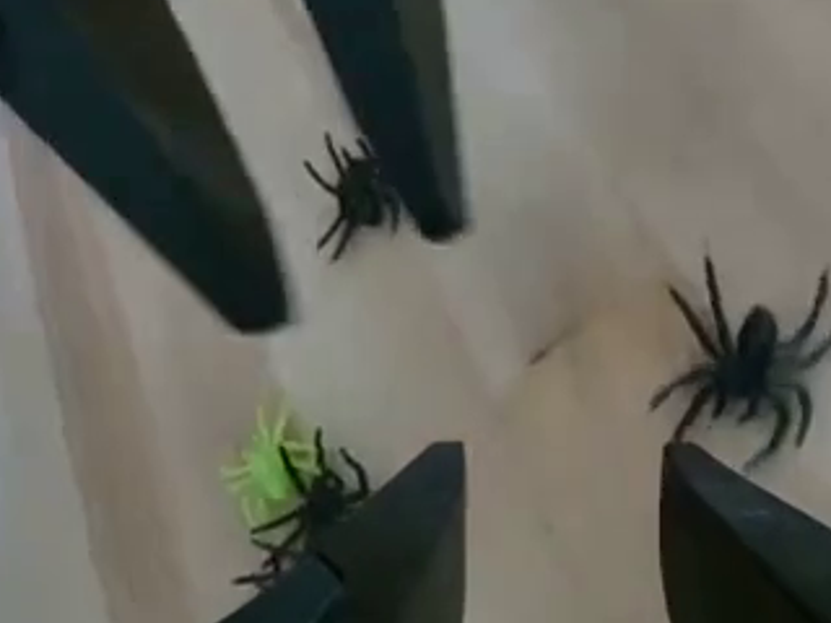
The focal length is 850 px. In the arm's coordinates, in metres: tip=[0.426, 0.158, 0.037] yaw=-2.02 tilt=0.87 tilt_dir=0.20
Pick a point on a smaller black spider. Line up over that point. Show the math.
Smaller black spider: at (354, 193)
Where the gripper would land: (692, 512)
Gap right in the picture ~ -0.074 m
Gap up in the picture ~ 0.075 m
Picture right, in the arm's axes = (cos(yaw), sin(yaw)) = (cos(-2.02), sin(-2.02)) = (-0.434, -0.901)
Picture up, in the arm's axes = (-sin(yaw), cos(yaw)) = (0.901, -0.434)
Move = gap right * picture right + gap up * picture up = -0.074 * (-0.434, -0.901) + 0.075 * (0.901, -0.434) = (0.100, 0.034) m
New position = tip + move = (0.426, 0.158) + (0.100, 0.034) = (0.526, 0.192) m
Distance to move = sqrt(0.100**2 + 0.034**2) = 0.106 m
Lined up to begin with (within 0.02 m)? 0.106 >= 0.02, so no
